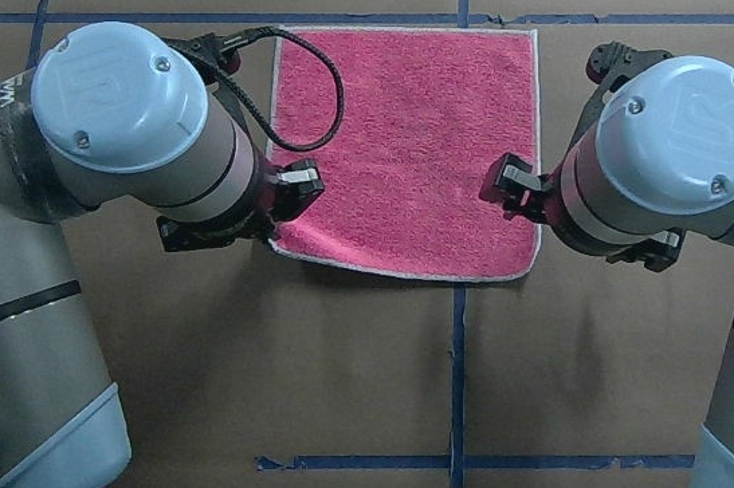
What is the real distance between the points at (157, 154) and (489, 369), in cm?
39.3
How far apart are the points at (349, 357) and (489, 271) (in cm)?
13.8
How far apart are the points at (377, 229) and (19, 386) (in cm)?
37.3
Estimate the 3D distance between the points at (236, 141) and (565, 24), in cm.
41.0
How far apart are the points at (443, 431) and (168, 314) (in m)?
0.253
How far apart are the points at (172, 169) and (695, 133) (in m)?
0.279
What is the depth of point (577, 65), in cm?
88.4
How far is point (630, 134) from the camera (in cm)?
45.0
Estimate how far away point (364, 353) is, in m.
0.787
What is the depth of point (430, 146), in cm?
84.6
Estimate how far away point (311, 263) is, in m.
0.807
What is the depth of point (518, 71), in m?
0.876
